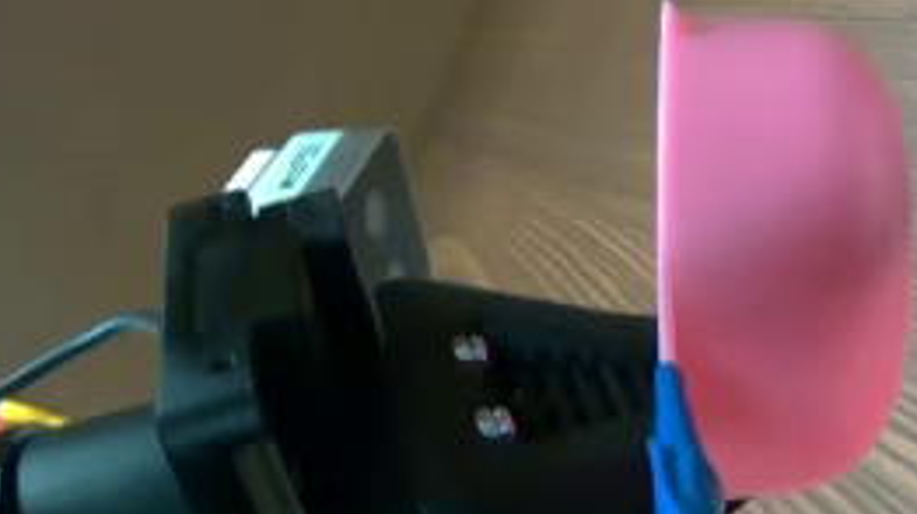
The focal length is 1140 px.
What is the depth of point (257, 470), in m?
0.146
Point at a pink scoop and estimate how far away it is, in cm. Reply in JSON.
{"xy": [789, 243], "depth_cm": 14.7}
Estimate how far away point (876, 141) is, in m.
0.155
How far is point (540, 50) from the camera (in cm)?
69.0
